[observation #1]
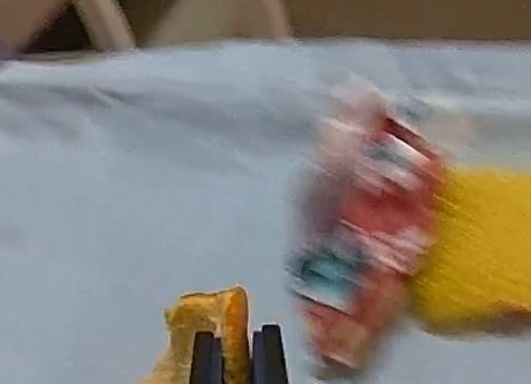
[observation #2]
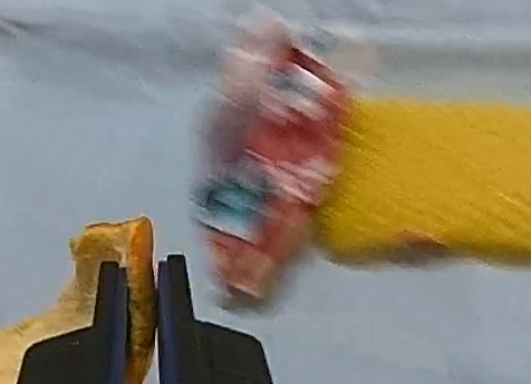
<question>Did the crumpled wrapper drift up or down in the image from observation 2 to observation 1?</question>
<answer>Down.</answer>
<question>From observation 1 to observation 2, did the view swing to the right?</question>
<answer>Yes.</answer>
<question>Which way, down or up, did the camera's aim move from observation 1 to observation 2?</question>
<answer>Down.</answer>
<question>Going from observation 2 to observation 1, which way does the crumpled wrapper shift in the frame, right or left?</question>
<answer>Right.</answer>
